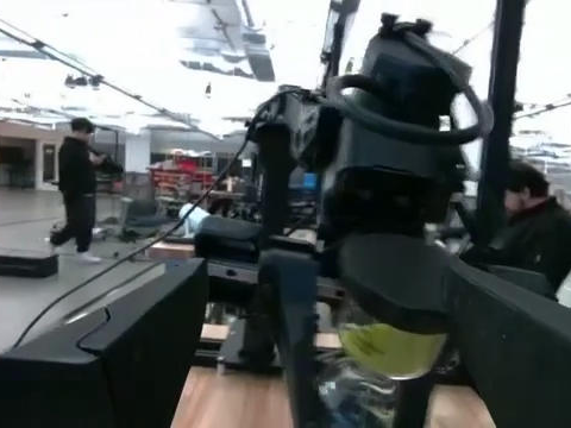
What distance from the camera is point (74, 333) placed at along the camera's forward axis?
66 millimetres

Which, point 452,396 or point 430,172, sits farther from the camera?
point 452,396

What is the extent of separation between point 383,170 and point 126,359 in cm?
14.9

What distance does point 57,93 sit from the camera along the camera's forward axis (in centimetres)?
466.5

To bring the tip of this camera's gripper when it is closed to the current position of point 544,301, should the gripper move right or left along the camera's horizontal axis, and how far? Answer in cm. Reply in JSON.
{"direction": "right", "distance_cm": 4.2}

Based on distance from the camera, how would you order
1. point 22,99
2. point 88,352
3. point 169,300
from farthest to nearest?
point 22,99 > point 169,300 > point 88,352

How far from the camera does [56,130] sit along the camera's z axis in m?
4.76

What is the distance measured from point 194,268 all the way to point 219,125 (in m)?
4.84

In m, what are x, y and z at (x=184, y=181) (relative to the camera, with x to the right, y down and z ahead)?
(-1.212, -0.394, 4.683)

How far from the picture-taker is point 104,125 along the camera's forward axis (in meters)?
4.74

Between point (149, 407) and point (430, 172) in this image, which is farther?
point (430, 172)

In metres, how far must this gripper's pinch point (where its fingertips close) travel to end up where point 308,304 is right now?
0.09

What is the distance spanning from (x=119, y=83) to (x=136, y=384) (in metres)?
5.28

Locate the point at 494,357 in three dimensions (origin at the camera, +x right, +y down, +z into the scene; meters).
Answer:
(0.046, 0.031, 0.083)

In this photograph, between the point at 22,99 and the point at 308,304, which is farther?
the point at 22,99

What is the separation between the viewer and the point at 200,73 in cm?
464.0

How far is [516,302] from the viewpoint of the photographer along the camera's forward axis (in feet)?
0.26

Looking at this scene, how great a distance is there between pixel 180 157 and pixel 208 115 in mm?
618

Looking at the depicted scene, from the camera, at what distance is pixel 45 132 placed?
15.566ft

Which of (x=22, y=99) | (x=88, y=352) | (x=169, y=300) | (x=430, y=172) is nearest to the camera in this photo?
(x=88, y=352)

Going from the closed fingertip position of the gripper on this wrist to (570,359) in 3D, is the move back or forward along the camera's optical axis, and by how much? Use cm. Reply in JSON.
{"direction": "back", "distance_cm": 4.6}

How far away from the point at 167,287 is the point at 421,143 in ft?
0.50

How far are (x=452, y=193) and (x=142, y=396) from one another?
171 millimetres

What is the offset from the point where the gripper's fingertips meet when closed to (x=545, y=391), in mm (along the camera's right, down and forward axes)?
(36, 12, -41)

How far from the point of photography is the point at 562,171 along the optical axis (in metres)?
4.13

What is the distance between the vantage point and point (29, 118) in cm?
470.8

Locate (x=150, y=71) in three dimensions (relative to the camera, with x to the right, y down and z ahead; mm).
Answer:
(-1610, -1696, 4628)
